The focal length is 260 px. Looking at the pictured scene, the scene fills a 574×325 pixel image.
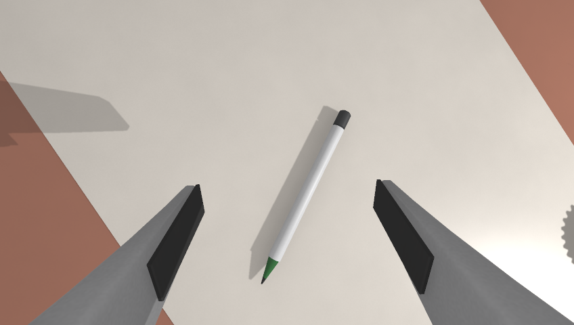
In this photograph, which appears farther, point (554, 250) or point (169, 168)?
point (554, 250)

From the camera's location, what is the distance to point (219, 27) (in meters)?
0.17

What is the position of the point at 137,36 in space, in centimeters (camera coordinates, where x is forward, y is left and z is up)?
(15.7, 8.9, 7.5)

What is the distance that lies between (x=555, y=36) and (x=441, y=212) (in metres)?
0.18

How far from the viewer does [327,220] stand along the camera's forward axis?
0.17 meters

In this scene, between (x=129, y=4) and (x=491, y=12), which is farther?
(x=491, y=12)

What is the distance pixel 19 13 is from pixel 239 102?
130mm

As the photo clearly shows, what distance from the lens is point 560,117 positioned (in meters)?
0.20

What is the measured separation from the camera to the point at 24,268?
13.7 cm

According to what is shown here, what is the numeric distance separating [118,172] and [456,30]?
0.25 m

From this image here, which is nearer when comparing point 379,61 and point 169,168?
point 169,168

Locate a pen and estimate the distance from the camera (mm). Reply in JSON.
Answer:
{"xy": [306, 192], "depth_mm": 157}

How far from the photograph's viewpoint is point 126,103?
0.15m

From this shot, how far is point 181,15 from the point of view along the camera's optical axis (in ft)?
0.53

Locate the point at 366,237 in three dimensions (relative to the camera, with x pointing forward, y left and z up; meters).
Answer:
(0.168, -0.051, -0.048)

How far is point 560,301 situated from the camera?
187 millimetres

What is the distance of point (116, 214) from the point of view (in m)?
0.15

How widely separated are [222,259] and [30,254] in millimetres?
99
